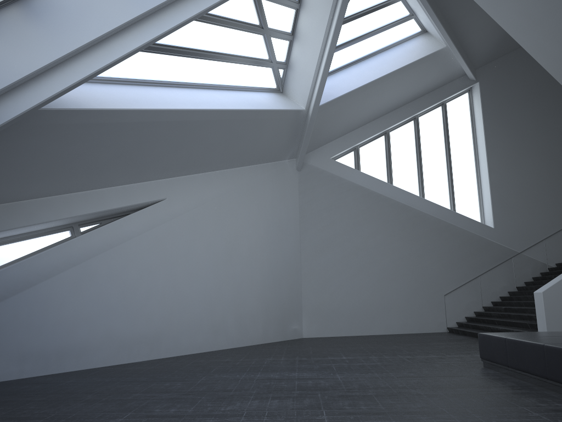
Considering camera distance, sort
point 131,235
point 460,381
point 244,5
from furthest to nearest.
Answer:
point 244,5, point 131,235, point 460,381

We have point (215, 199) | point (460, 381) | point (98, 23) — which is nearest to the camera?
point (460, 381)

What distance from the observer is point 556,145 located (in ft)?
64.6

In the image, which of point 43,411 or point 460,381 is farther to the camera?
point 460,381

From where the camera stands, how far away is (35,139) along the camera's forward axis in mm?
8319

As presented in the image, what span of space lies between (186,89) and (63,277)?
209 inches

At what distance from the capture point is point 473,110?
19599 mm

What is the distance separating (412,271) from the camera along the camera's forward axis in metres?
17.1

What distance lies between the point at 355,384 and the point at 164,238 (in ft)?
19.9

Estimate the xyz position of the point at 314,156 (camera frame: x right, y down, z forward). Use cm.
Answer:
(118, -189, 1701)

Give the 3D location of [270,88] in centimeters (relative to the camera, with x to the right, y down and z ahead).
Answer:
(-32, -370, 1475)

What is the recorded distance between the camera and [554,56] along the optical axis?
449 inches

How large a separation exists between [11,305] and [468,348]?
964 cm

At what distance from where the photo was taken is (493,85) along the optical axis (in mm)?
19451

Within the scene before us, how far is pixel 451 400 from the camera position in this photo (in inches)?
225

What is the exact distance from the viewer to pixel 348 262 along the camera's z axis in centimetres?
1659

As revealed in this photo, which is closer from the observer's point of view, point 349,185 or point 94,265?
point 94,265

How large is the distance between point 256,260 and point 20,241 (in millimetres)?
6531

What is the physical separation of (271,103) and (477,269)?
9847 millimetres

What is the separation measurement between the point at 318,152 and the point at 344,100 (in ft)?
6.80

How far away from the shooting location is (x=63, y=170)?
30.3 ft

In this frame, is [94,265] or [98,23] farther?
[94,265]

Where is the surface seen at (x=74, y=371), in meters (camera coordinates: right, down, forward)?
(-3.81, 2.96, 9.00)
